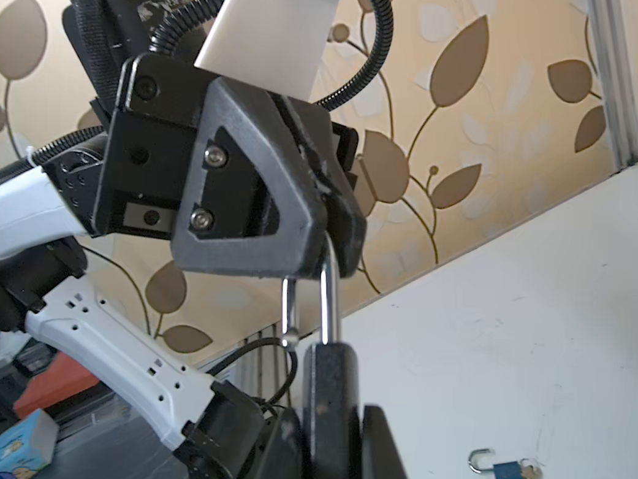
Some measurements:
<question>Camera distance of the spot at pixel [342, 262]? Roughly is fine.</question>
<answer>10 cm.</answer>
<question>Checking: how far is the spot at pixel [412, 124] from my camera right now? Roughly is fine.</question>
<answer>70 cm.</answer>
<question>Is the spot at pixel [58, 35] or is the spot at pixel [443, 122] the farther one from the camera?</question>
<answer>The spot at pixel [443, 122].</answer>
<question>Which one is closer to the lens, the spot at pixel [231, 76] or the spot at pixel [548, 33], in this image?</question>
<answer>The spot at pixel [231, 76].</answer>
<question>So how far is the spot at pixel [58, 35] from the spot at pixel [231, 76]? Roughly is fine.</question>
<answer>58 cm.</answer>
